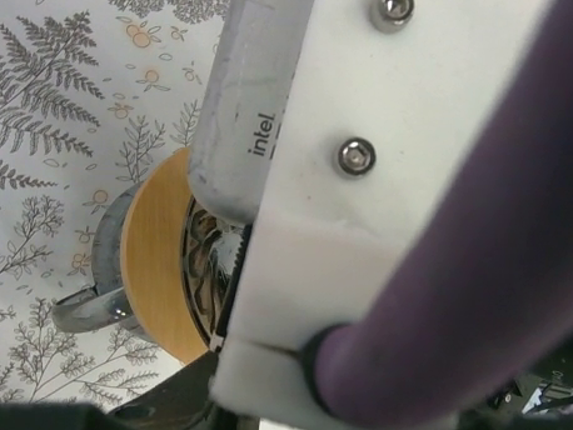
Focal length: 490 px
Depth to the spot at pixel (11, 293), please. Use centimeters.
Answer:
The distance from the camera to the spot at pixel (11, 293) comes out to 28.1 cm.
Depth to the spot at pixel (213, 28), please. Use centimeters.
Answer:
The distance from the camera to the spot at pixel (213, 28) comes out to 36.0 cm.
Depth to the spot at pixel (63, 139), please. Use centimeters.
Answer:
The distance from the camera to the spot at pixel (63, 139) comes out to 30.3 cm.
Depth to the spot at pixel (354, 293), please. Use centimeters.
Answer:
The distance from the camera to the spot at pixel (354, 293) comes out to 6.1 cm.
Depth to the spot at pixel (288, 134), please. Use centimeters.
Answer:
The distance from the camera to the spot at pixel (288, 134) comes out to 6.1 cm.
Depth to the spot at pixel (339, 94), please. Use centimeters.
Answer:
The distance from the camera to the spot at pixel (339, 94) comes out to 6.1 cm.
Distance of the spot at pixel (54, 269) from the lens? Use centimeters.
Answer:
The spot at pixel (54, 269) is at a depth of 29.4 cm.
